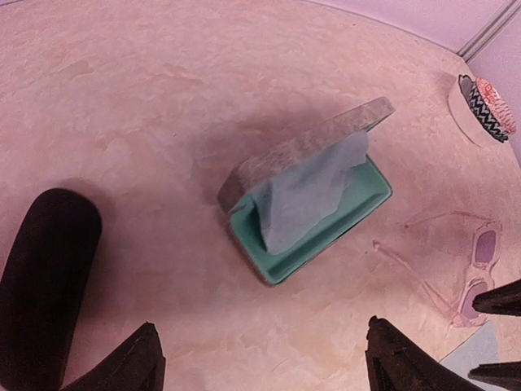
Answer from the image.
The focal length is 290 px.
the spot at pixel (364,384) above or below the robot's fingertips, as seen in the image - below
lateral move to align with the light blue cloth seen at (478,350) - 26.7 centimeters right
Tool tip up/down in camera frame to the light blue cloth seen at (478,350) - down
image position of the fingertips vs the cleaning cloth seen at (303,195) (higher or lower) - lower
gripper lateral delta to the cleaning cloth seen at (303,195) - 3.3 centimeters right
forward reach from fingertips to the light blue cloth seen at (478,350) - 7.5 centimeters
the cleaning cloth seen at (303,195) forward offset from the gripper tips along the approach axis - 14.4 centimeters
